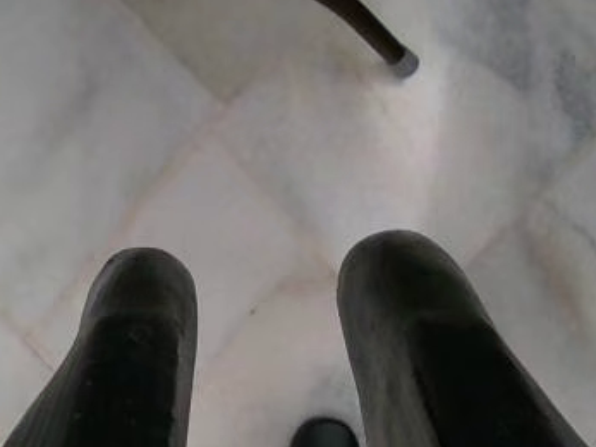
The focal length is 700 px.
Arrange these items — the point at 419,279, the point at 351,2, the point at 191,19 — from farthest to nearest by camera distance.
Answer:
the point at 191,19 > the point at 351,2 > the point at 419,279

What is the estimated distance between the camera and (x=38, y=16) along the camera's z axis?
26.22 inches

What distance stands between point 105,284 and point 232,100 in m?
0.610

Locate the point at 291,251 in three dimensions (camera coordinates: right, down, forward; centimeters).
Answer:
(-0.8, 2.8, 67.6)

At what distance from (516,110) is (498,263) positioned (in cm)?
15.9

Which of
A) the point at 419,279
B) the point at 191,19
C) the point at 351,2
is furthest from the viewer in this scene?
the point at 191,19

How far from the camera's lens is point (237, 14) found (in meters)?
0.702

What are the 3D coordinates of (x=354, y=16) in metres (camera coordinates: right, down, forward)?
(0.050, -0.187, 0.643)

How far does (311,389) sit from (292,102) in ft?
0.924

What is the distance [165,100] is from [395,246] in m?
0.604

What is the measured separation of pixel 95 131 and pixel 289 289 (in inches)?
9.53

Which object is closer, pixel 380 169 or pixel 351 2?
pixel 351 2

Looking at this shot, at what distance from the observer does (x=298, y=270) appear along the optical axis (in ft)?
2.215

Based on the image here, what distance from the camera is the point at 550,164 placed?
0.736 meters

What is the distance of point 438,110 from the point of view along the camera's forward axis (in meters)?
0.724

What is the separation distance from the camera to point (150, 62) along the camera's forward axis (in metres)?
0.679

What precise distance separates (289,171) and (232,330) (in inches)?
6.51

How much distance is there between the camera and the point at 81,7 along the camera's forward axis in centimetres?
67.5

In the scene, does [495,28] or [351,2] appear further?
[495,28]

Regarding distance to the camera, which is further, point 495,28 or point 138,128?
point 495,28

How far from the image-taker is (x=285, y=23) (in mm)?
710

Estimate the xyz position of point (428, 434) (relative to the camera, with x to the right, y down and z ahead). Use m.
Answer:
(0.012, 0.020, 0.067)

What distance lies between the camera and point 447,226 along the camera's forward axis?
2.320 ft
